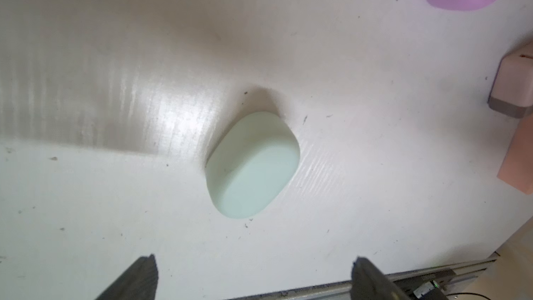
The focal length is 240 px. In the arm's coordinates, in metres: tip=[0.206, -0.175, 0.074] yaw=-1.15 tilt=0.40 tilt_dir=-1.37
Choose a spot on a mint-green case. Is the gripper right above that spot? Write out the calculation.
Mint-green case: pixel (253, 166)
Where the gripper would land: (226, 201)
Error right in the picture ≈ 0.015 m
Error up in the picture ≈ 0.019 m
Picture right, in the arm's axes = (cos(yaw), sin(yaw)) = (cos(-1.15), sin(-1.15)) = (0.408, -0.913)
Picture up, in the arm's axes = (-sin(yaw), cos(yaw)) = (0.913, 0.408)
Move = error right · picture right + error up · picture up = 0.015 · (0.408, -0.913) + 0.019 · (0.913, 0.408) = (0.023, -0.006) m
Target = tip + move = (0.206, -0.175) + (0.023, -0.006) = (0.229, -0.181) m
Distance to move = √(0.023² + (-0.006)²) = 0.024 m
Lined up (within 0.02 m)? 0.024 ≥ 0.02, so no
